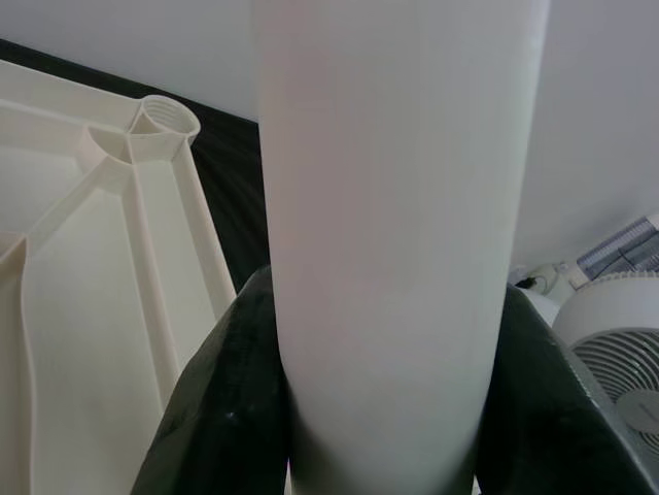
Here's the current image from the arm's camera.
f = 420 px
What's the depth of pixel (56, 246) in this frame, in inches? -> ~11.4 inches
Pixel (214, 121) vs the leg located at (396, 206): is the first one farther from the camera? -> yes
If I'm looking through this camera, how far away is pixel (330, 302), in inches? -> ~2.2 inches
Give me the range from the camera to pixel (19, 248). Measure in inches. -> ~10.9 inches
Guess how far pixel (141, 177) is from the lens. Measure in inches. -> ~15.0 inches
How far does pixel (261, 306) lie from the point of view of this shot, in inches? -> ~2.7 inches
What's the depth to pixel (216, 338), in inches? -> ~2.6 inches
